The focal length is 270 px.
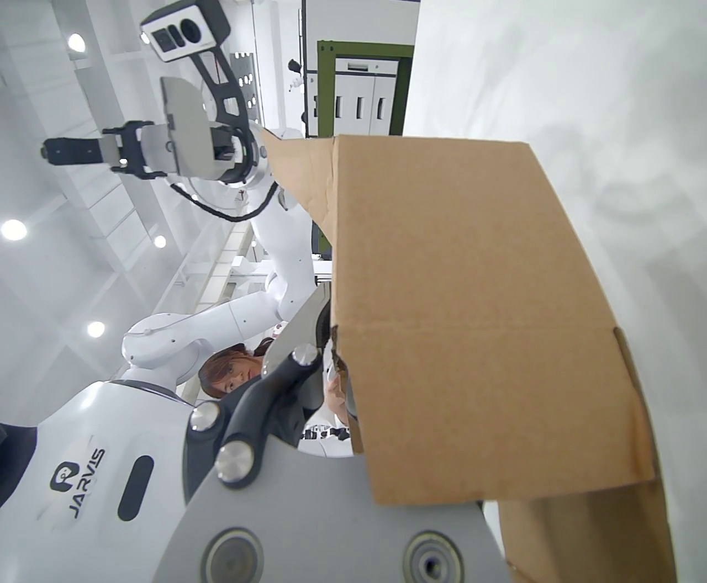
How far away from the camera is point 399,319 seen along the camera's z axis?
0.066m

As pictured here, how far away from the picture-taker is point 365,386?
58 millimetres

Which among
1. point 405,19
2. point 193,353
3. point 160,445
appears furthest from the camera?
point 405,19

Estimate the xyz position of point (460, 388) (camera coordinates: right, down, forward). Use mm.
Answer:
(25, 26, 58)

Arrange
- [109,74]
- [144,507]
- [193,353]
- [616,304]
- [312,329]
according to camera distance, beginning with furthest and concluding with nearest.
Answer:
1. [109,74]
2. [193,353]
3. [144,507]
4. [616,304]
5. [312,329]

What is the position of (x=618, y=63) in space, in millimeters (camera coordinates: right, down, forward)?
(145, -113, 123)

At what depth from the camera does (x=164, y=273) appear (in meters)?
4.639

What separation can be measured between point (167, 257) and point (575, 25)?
5.793 meters

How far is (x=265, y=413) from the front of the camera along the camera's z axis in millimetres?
66

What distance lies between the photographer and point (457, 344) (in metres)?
0.063

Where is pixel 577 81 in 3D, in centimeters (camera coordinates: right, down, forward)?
(14.2, -12.0, 15.0)

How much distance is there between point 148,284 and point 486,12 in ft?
17.949

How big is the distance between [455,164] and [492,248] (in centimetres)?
3.9

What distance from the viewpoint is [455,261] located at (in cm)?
7.5

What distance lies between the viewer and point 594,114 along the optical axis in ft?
0.466

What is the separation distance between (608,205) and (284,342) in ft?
0.612

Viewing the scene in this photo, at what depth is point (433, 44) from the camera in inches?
13.32

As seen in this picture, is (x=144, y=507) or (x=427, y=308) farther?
(x=144, y=507)

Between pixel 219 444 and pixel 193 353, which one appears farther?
pixel 193 353

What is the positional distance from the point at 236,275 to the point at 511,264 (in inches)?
236.34

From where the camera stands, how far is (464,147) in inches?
4.10

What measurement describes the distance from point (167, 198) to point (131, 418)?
542.9 centimetres
